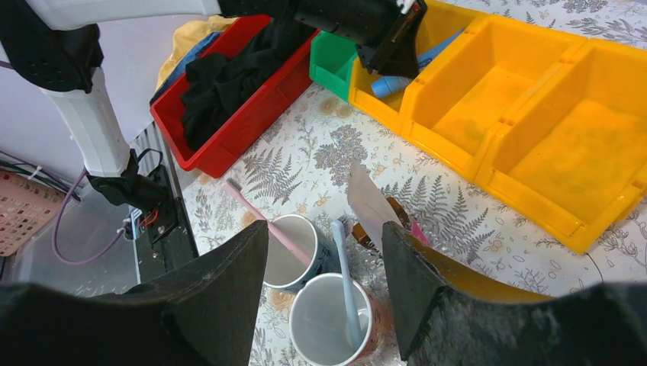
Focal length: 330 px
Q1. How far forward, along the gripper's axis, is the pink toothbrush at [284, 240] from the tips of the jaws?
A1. 4.5 inches

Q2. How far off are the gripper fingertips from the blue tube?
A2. 14.9 inches

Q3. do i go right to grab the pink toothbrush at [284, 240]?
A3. no

